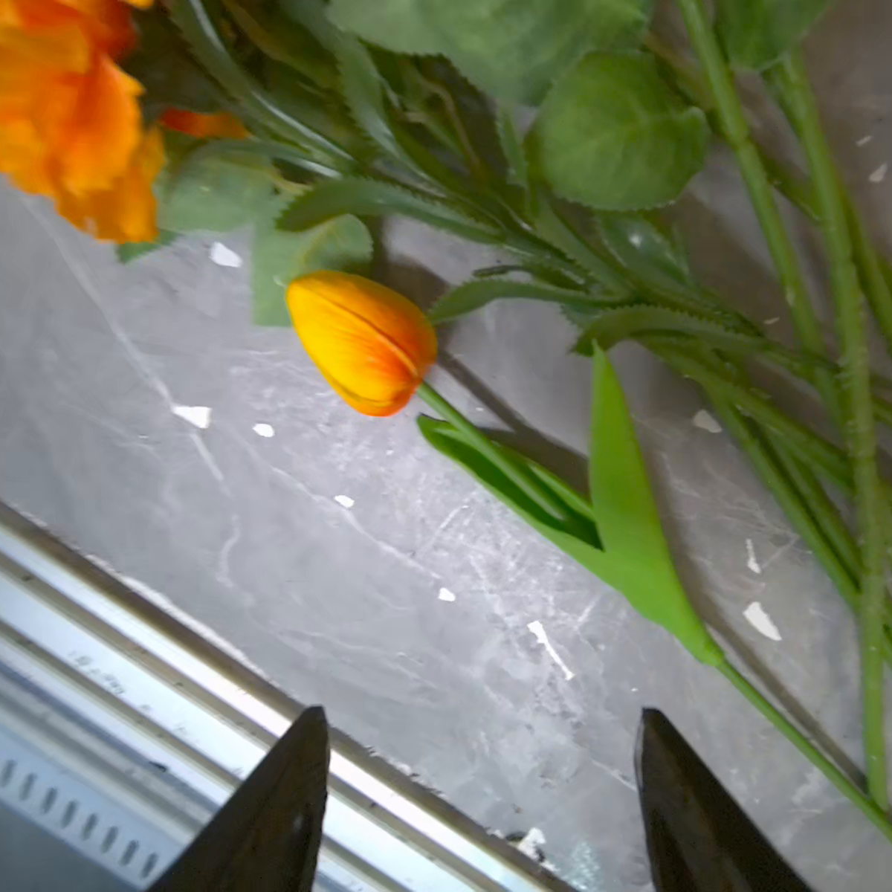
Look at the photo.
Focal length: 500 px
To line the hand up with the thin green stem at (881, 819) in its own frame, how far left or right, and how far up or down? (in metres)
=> Right 0.148 m, down 0.108 m.
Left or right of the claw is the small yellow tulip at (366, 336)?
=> Left.
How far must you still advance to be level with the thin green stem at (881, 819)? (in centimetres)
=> 4.6 cm.
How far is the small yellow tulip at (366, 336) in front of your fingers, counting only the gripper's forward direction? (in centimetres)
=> 7.4 cm.
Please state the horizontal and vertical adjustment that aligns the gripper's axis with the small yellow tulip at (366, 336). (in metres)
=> Left 0.031 m, up 0.052 m.
